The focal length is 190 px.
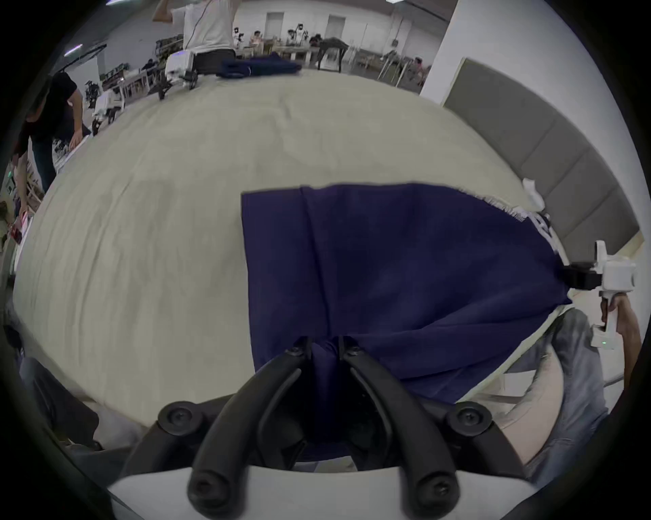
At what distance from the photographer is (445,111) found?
2.074 ft
